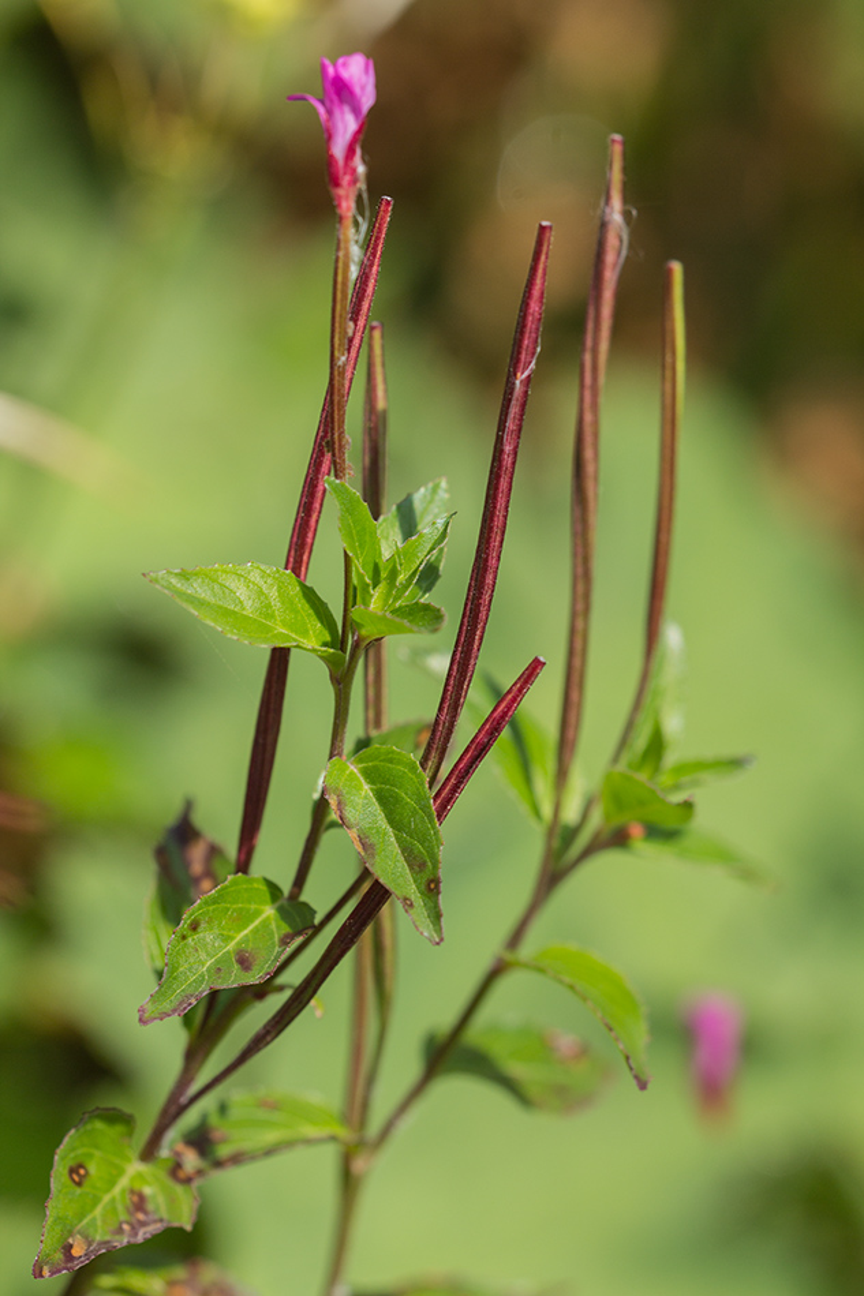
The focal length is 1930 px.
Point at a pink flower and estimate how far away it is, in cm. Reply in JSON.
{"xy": [344, 122], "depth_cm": 17.2}
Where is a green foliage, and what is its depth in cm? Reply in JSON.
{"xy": [257, 607], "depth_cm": 17.3}
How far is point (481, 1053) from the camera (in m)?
0.223
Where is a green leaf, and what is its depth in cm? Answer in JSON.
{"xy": [392, 828], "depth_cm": 16.9}
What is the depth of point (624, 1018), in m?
0.191
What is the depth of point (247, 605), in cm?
17.3
